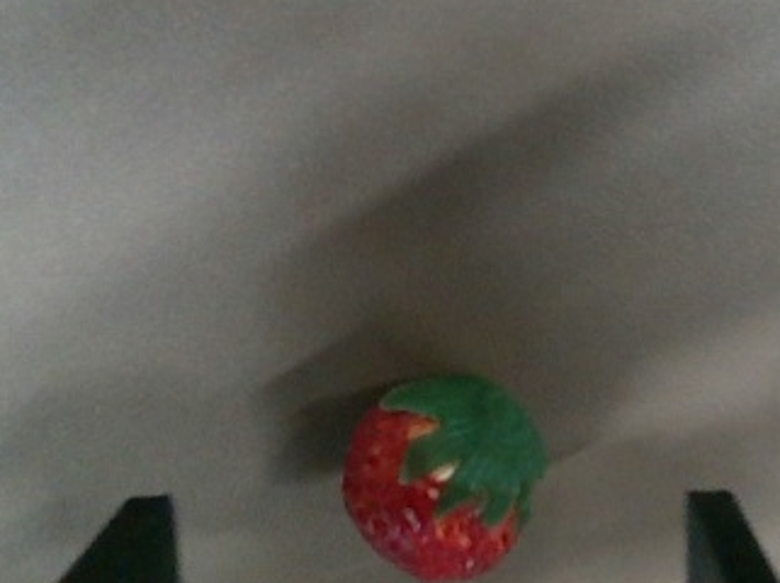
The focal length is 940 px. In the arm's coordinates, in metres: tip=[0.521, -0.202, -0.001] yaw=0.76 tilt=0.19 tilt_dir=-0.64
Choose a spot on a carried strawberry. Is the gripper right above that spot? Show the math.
Carried strawberry: pixel (448, 457)
Spot straight below the gripper: (432, 513)
Error right in the image ≈ 0.004 m
Error up in the image ≈ 0.018 m
Image right, in the arm's axes = (cos(yaw), sin(yaw)) = (cos(0.76), sin(0.76)) = (0.725, 0.689)
Image up, in the arm's axes = (-sin(yaw), cos(yaw)) = (-0.689, 0.725)
Move = error right × image right + error up × image up = 0.004 × (0.725, 0.689) + 0.018 × (-0.689, 0.725) = (-0.010, 0.016) m
New position = tip + move = (0.521, -0.202) + (-0.010, 0.016) = (0.511, -0.186) m
Distance to move = √((-0.010)² + 0.016²) = 0.019 m
Lined up (within 0.02 m)? 0.019 < 0.02, so yes
